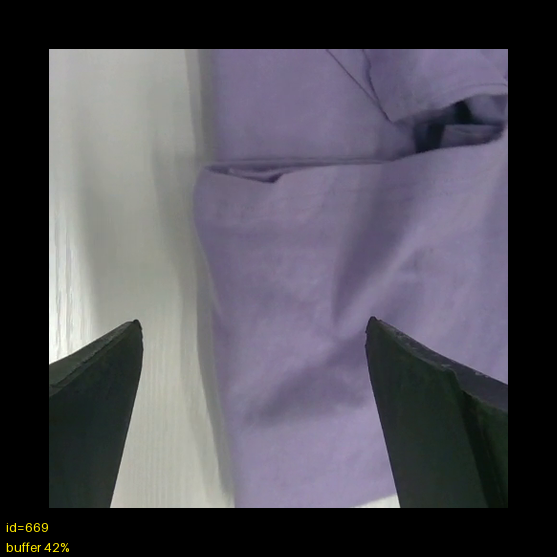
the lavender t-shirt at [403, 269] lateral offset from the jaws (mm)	83 to the right
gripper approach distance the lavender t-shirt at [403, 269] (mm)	72
